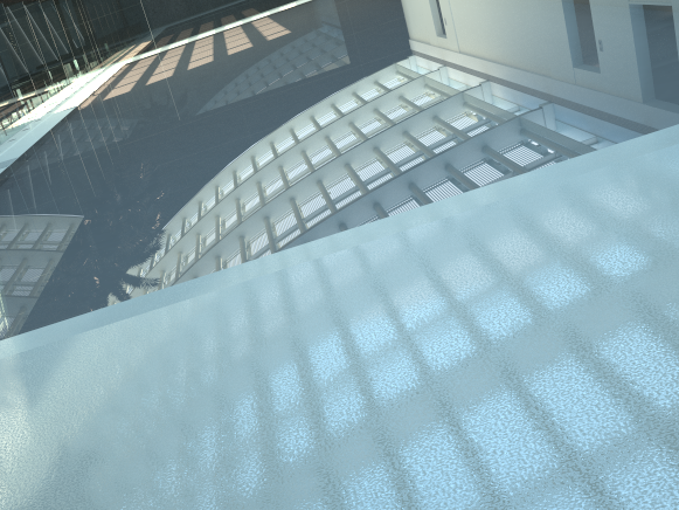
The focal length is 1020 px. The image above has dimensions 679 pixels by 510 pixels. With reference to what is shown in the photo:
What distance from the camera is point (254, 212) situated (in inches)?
302

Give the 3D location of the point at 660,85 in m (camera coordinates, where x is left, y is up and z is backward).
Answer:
(-2.20, 1.12, -7.62)

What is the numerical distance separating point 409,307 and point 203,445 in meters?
1.25

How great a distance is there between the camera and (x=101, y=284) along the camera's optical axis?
6909mm

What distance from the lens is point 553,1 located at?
1463 cm

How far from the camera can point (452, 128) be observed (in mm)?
8432

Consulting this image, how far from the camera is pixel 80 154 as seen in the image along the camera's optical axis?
590 inches

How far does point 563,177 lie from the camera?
598cm

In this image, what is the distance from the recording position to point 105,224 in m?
9.05

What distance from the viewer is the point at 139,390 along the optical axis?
178 inches

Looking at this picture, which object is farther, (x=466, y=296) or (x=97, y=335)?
(x=97, y=335)

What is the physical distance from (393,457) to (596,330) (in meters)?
0.99

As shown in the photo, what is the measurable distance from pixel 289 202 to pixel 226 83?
36.9 ft

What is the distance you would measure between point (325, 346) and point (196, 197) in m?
4.80

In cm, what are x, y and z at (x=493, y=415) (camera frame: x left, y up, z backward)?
(-50, -52, -333)

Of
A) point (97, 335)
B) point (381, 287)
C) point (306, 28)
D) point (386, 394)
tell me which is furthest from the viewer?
point (306, 28)

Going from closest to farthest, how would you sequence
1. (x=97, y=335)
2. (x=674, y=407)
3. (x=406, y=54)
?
(x=674, y=407) → (x=97, y=335) → (x=406, y=54)

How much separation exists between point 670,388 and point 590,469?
491 mm

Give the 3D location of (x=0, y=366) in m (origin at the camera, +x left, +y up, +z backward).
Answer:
(1.88, -0.60, -5.54)

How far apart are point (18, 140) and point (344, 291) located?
1704cm

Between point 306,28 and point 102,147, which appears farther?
point 306,28

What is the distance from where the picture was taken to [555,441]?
10.0ft

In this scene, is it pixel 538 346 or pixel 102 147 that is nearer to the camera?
pixel 538 346
